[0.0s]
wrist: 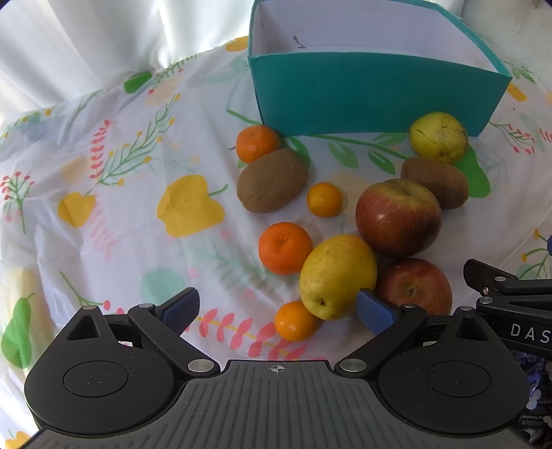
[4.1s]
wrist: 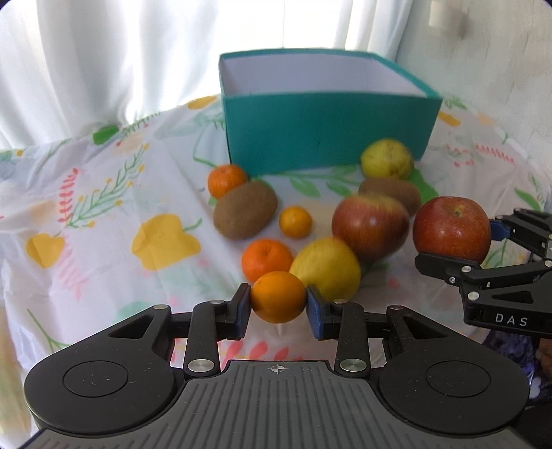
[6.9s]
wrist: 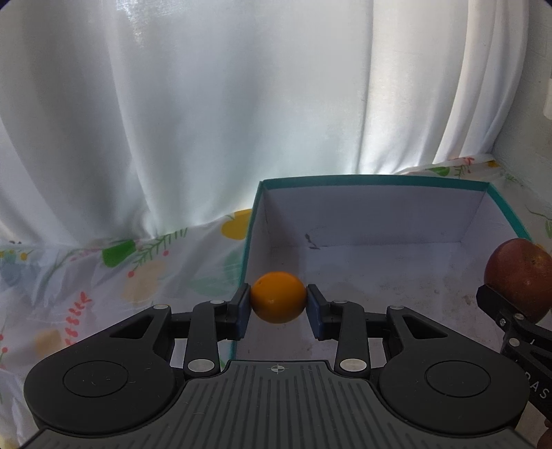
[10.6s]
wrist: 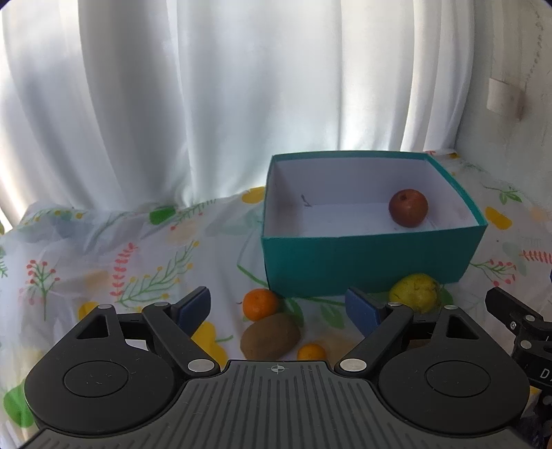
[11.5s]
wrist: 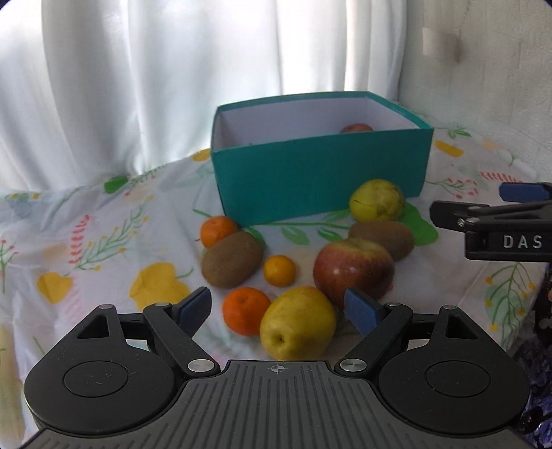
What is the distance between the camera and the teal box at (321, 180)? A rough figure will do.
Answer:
Looks like 294 millimetres.
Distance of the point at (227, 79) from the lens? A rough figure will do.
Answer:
About 448 millimetres.
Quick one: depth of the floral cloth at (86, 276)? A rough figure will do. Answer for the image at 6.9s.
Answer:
306 millimetres or so.
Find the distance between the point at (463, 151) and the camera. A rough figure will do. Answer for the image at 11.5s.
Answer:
Maybe 441 millimetres.
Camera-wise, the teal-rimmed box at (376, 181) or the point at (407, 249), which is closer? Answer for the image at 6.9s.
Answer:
Going with the teal-rimmed box at (376, 181).
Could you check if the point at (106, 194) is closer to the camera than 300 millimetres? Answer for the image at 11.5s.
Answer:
nope
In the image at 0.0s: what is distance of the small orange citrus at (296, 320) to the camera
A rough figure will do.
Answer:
The small orange citrus at (296, 320) sits about 178 millimetres away.
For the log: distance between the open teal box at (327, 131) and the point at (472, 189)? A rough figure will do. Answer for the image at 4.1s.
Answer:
250 millimetres or so.
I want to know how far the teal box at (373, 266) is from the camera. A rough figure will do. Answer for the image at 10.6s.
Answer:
281 millimetres.
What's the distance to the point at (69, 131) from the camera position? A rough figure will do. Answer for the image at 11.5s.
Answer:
The depth is 326 millimetres.
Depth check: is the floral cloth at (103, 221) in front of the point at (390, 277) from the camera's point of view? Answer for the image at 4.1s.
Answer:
nope
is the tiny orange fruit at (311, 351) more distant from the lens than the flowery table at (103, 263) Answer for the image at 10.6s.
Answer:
nope
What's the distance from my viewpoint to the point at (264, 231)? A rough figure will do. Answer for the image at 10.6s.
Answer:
281 millimetres from the camera.
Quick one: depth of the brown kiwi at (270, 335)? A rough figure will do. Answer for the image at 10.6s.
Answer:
I'd estimate 254 millimetres.
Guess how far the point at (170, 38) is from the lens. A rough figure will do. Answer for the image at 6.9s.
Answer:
The depth is 183 millimetres.
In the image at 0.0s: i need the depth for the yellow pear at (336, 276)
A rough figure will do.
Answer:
158 millimetres from the camera.
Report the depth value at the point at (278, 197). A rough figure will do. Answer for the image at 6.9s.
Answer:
273 millimetres or so.
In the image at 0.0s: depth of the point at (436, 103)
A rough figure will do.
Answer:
About 208 millimetres from the camera.
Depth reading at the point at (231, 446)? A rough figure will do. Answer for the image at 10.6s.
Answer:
Somewhere near 35 millimetres.
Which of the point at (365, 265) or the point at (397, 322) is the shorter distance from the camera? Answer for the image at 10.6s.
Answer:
That would be the point at (397, 322).
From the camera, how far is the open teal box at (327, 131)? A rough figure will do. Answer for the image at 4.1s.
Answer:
Roughly 275 millimetres from the viewpoint.
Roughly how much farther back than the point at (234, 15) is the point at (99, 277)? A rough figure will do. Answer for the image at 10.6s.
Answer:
That's about 63 millimetres.
